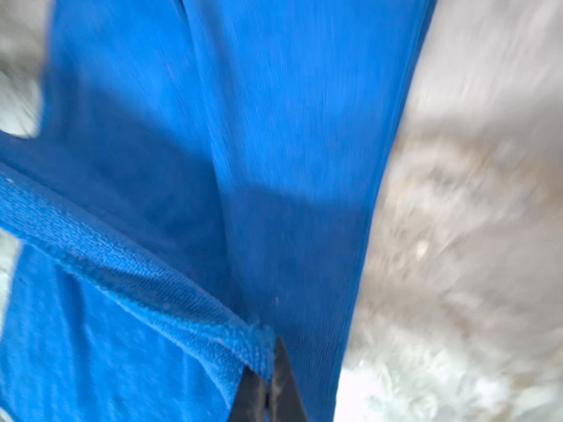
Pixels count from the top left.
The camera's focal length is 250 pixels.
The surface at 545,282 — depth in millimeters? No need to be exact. around 116 mm
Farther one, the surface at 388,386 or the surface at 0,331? the surface at 0,331
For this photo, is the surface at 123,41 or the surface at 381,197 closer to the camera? the surface at 381,197
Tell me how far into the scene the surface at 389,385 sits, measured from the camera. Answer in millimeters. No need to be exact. around 131 mm
